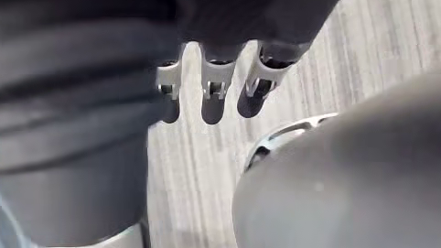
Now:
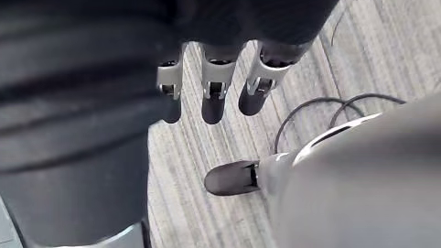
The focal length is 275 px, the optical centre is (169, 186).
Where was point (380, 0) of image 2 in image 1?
out of view
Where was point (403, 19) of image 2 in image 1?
out of view
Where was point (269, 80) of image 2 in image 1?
on the gripper
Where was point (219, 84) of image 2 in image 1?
on the gripper
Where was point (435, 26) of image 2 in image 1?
out of view
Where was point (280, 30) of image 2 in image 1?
on the gripper
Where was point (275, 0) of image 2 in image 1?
on the gripper
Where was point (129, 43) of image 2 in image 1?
on the gripper
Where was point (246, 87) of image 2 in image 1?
on the gripper
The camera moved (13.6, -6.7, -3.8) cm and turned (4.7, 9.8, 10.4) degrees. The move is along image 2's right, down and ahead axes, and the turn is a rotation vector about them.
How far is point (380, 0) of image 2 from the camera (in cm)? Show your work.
Same point in image 1: out of view, so can't triangulate
Depth by eye ~ 55.1 cm
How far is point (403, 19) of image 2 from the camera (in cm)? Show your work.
Same point in image 1: out of view, so can't triangulate
Depth by eye ~ 54.1 cm
